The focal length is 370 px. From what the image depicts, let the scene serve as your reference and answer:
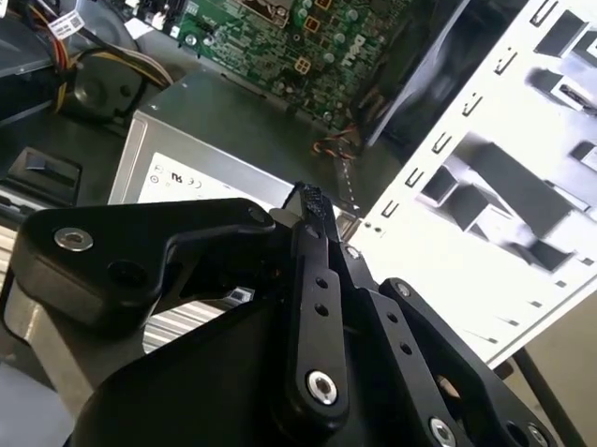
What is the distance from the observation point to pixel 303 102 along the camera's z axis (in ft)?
1.09

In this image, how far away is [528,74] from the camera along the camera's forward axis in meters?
0.33

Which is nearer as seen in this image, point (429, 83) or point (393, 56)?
point (429, 83)

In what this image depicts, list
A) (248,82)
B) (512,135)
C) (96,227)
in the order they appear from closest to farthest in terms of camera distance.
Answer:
1. (96,227)
2. (248,82)
3. (512,135)

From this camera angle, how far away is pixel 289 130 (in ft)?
0.99

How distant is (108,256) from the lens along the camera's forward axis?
0.07 m

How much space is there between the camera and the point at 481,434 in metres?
0.08

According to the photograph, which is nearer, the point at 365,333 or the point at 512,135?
the point at 365,333

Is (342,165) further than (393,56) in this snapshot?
Yes

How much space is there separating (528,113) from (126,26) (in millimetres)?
364

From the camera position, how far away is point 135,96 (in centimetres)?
34.0

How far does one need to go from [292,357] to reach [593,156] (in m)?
0.42

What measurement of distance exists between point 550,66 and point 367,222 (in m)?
0.25

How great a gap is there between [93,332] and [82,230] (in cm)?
2.1

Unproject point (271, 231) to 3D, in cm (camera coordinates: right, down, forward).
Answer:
(-0.8, 0.3, 11.4)

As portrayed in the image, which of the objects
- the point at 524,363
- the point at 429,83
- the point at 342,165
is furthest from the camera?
the point at 524,363

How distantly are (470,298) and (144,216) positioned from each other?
47.8 centimetres

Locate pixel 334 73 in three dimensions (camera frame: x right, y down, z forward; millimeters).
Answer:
(31, -130, 319)

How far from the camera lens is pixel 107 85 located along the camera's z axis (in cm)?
33.6

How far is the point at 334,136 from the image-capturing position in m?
0.31

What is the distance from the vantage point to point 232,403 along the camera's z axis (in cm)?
6.1

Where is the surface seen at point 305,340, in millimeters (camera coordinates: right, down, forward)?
(1, 23, 71)

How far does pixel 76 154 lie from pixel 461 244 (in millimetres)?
404
